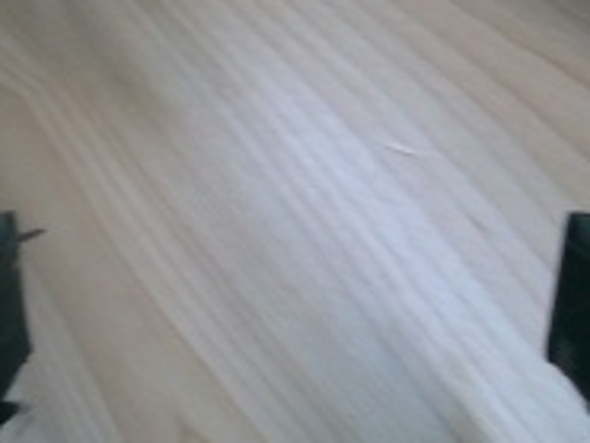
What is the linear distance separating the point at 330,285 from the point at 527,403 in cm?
4.7

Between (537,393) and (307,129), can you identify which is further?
(307,129)

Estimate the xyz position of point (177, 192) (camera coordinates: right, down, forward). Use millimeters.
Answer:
(-30, -7, 174)

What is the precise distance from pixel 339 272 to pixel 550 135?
61 mm

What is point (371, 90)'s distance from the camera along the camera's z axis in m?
0.182

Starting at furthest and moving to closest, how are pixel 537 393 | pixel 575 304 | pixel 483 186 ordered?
pixel 483 186 → pixel 537 393 → pixel 575 304

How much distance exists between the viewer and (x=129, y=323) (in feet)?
0.526

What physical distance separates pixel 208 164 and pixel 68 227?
0.039 m

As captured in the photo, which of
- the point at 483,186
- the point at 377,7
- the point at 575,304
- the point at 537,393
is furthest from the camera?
the point at 377,7

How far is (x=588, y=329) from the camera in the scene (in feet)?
0.293

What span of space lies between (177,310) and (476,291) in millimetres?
68

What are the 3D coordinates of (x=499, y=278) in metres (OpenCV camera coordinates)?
(0.044, 0.013, 0.157)

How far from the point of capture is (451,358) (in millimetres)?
151

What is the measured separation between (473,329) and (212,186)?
0.070m

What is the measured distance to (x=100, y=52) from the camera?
0.196 metres

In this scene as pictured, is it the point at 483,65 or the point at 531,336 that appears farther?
the point at 483,65

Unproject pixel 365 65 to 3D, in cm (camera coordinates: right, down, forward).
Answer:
(1.8, -4.1, 18.5)

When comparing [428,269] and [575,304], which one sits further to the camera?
[428,269]

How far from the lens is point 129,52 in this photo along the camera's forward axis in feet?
0.641

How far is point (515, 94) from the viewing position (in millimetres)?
178

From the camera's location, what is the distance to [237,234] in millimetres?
168

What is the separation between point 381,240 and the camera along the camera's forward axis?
16.4cm

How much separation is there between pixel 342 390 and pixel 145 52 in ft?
0.359
